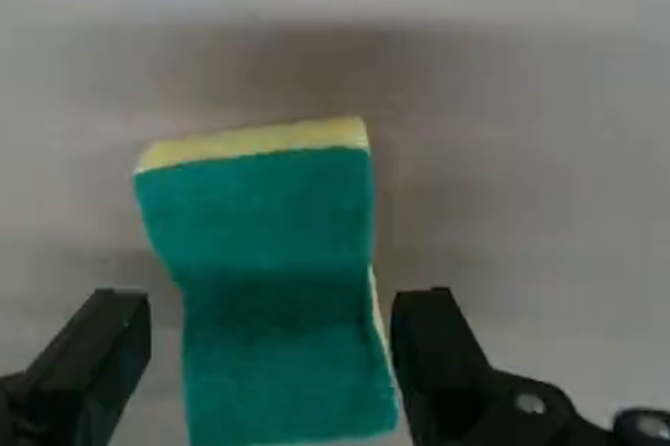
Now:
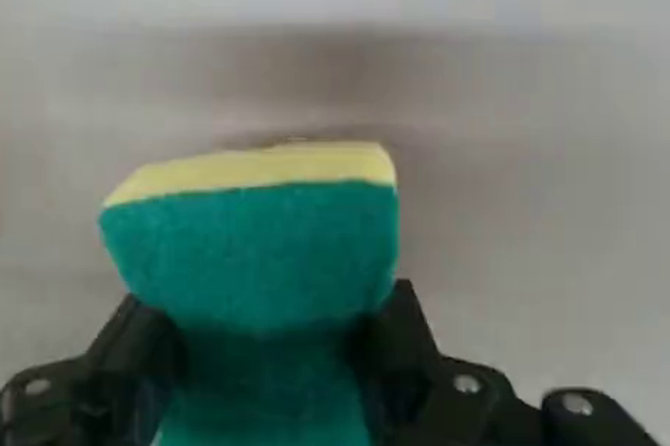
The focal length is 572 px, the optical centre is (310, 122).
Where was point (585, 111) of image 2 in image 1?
[412, 20]
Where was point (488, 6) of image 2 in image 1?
out of view
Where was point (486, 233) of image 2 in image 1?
hidden
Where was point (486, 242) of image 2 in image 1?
hidden
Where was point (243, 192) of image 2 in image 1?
moved
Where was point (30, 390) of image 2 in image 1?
on the gripper
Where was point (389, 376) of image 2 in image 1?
on the gripper
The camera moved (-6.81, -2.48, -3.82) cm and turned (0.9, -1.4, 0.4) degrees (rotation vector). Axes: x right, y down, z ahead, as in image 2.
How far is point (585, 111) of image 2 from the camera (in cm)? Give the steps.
Same point in image 1: (412, 20)
Lens distortion: small
Without the rotation = (412, 20) rotated by (-0.9, 1.4, -0.4) degrees = (426, 28)
Disparity in x = 426 - 585 = -159 px
Pixels from centre = 426 - 310 = 116 px
Depth = (focal length * move right - pixels from centre * move ahead) / disparity = (572 * (-6.81) - 116 * (-3.82)) / (-159) = (-3895.32 - (-443.12)) / (-159) = -3452.2 / (-159) = 21.7 cm
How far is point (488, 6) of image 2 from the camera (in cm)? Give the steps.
Same point in image 1: out of view, so can't triangulate
Depth by eye ~ 20.5 cm
